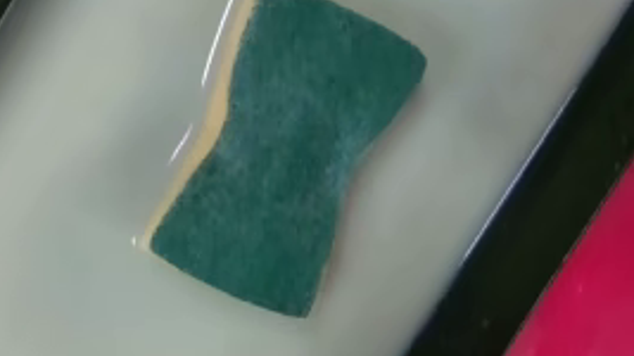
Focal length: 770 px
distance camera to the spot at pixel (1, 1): 21.8 centimetres
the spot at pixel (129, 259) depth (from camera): 24.3 centimetres
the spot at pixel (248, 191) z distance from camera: 22.3 centimetres
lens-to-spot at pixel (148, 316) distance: 24.6 centimetres
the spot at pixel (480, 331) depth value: 24.4 centimetres
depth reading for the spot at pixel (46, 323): 23.8 centimetres
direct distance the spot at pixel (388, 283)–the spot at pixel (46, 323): 11.3 centimetres
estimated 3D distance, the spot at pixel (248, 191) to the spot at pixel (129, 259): 5.0 centimetres
